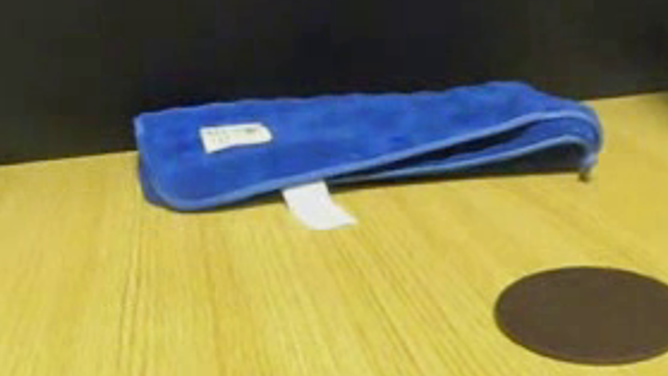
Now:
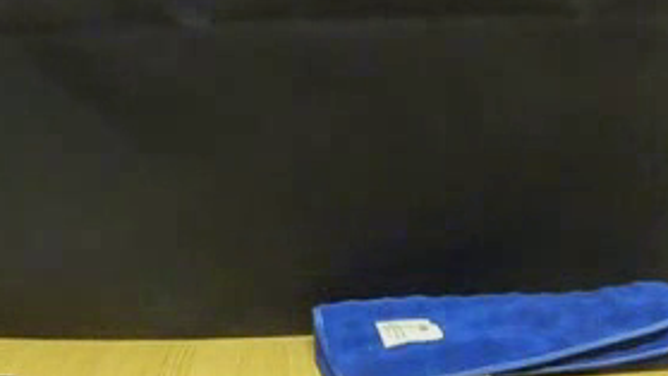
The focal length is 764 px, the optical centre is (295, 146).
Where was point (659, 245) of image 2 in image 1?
[515, 42]
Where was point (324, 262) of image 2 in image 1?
[142, 66]
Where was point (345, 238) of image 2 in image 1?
[164, 39]
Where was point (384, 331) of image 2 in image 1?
[207, 137]
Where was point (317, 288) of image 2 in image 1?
[137, 96]
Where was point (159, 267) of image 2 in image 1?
out of view
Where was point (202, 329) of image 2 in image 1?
[17, 157]
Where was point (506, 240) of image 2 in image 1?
[338, 43]
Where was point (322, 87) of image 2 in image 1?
out of view
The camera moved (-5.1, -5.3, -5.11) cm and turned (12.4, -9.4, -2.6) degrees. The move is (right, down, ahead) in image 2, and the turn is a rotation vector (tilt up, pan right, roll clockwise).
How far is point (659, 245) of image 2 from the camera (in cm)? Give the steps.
Same point in image 1: (515, 42)
Lens distortion: too large to triangulate
Depth ≈ 64.8 cm
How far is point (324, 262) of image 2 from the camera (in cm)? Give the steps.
Same point in image 1: (142, 66)
Lens distortion: too large to triangulate
Depth ≈ 68.1 cm
